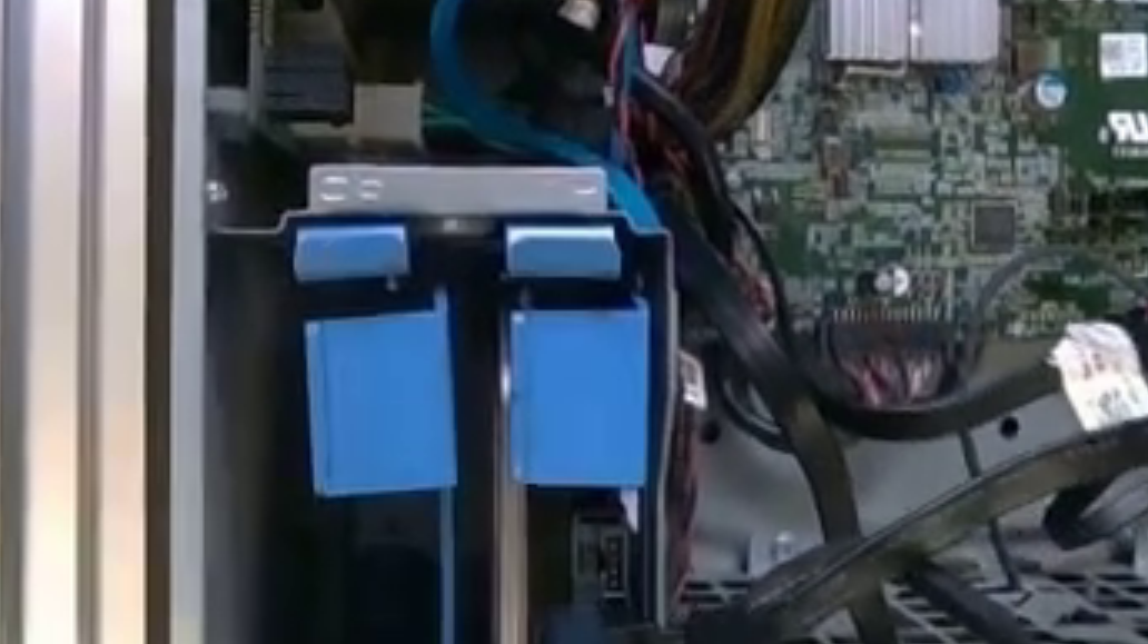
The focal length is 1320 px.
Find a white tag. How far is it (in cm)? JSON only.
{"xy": [1096, 362], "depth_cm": 22.6}
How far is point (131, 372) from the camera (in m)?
0.35
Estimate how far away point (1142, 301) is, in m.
0.34
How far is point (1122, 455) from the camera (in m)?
0.21
